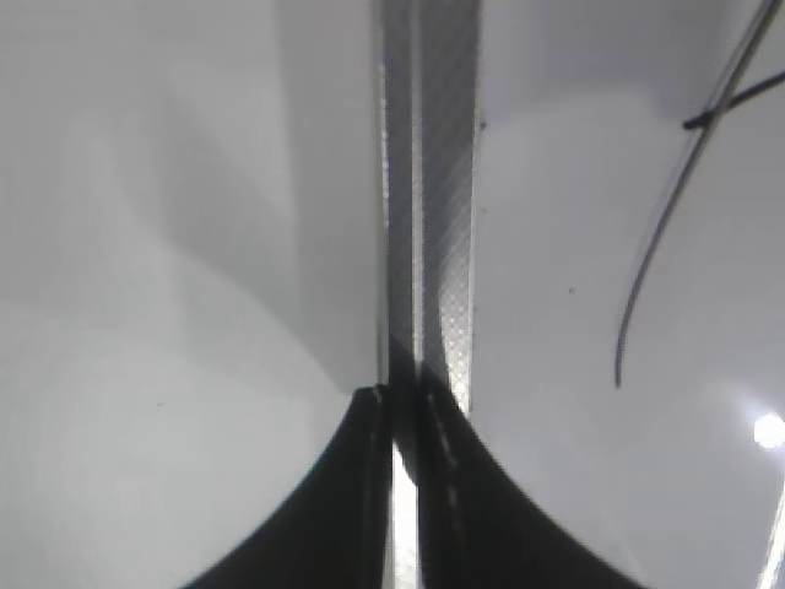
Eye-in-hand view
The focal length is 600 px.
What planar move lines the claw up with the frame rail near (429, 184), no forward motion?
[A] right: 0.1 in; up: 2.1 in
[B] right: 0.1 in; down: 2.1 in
[A]
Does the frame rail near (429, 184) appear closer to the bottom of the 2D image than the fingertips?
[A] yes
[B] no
[B]
